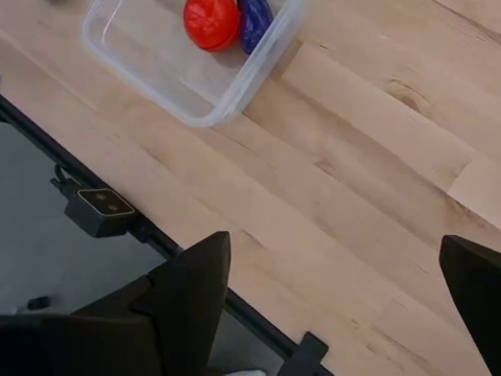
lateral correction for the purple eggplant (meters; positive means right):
-0.06
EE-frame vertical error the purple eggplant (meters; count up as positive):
0.09
